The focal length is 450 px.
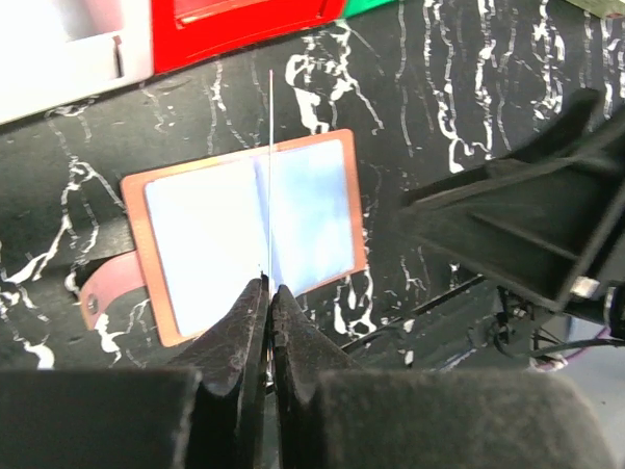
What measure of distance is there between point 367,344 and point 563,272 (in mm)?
191

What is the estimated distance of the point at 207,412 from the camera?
0.139 ft

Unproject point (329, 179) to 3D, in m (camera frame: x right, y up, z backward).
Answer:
(0.011, 0.037, -0.308)

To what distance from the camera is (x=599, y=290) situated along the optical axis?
208mm

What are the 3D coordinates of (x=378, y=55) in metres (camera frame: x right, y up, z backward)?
(0.047, 0.129, -0.329)

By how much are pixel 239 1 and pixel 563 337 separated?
529mm

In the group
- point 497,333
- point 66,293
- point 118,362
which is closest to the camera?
point 66,293

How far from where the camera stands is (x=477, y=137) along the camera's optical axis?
40.9cm

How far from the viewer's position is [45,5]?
0.203 m

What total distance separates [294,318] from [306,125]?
21.6 centimetres

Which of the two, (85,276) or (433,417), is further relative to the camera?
(85,276)

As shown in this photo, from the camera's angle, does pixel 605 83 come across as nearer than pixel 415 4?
No

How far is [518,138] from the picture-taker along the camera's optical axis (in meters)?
0.444

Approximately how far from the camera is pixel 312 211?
0.997 feet

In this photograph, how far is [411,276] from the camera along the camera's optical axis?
1.263 ft

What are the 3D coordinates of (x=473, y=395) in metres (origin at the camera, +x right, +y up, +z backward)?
(0.012, -0.012, -0.034)

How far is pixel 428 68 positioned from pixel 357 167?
0.104m

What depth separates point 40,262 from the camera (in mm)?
219

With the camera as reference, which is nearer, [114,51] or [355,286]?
[114,51]

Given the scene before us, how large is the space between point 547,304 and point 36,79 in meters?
0.236

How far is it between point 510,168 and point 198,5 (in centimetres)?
16.3

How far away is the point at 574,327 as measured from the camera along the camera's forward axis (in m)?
0.566

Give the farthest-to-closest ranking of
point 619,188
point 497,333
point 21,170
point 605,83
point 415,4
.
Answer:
point 605,83, point 497,333, point 415,4, point 21,170, point 619,188
